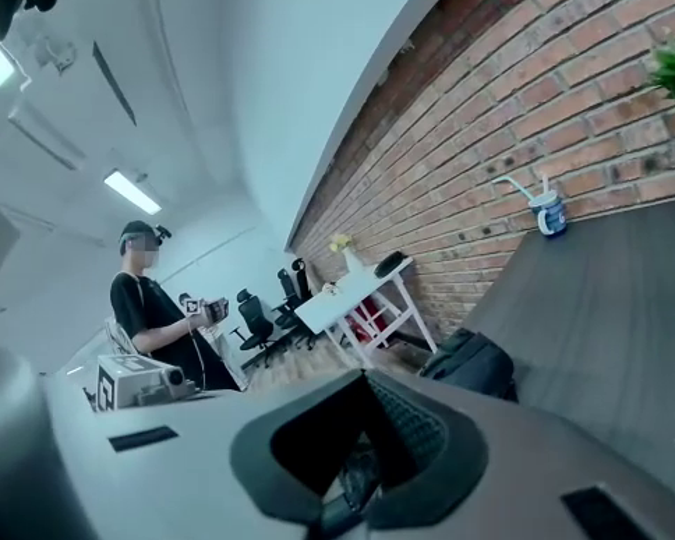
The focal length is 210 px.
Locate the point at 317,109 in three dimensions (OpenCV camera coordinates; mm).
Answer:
(-110, -726, 820)

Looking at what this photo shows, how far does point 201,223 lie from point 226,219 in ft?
1.574

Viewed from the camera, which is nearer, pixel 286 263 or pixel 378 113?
pixel 378 113

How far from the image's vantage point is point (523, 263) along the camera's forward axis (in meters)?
0.376

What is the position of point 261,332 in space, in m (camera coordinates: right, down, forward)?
(-1.301, 1.059, 3.457)

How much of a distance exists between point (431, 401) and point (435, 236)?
34.71 inches

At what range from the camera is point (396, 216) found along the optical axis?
0.993 m

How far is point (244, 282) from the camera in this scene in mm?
3763

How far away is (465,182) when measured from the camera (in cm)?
58.6

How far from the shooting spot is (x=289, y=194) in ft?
5.933

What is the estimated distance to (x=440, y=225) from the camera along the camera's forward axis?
0.785 metres

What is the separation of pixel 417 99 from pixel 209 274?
4.055m

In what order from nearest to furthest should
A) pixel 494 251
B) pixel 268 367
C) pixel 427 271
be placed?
pixel 494 251 → pixel 427 271 → pixel 268 367

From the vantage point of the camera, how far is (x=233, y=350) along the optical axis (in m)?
3.582

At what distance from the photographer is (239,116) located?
1880mm

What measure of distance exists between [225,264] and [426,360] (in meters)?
3.650

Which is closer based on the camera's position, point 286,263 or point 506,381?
point 506,381

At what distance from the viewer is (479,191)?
56.1 cm

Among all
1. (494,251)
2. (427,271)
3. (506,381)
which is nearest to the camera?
(506,381)

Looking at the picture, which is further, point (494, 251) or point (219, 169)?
point (219, 169)

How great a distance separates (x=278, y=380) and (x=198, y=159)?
3325 millimetres

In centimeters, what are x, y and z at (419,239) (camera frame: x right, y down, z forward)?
(38.7, -14.7, 94.3)

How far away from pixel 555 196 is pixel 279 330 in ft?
12.749
